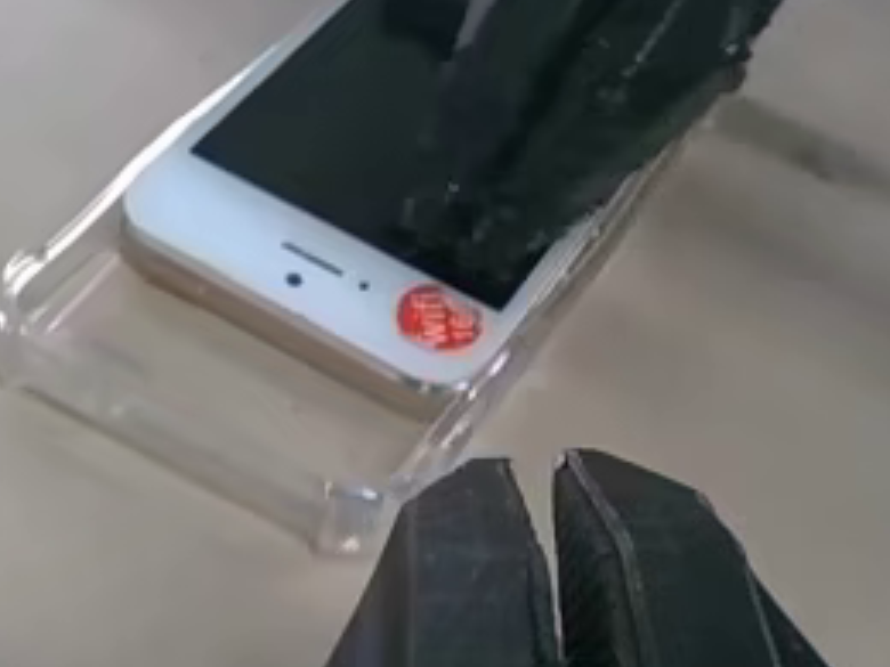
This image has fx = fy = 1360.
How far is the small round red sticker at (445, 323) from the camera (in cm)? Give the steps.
Actual size ≈ 1.1 cm
Edges: (402, 302), (476, 338)
Size in the image = √((476 - 402)² + (338 - 302)²) = 82 px
Depth = focal length × actual size / size in the image = 1360 × 1.1 / 82 = 18.2 cm
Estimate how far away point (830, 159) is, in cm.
22.6
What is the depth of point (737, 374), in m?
0.188
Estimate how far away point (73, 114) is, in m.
0.203
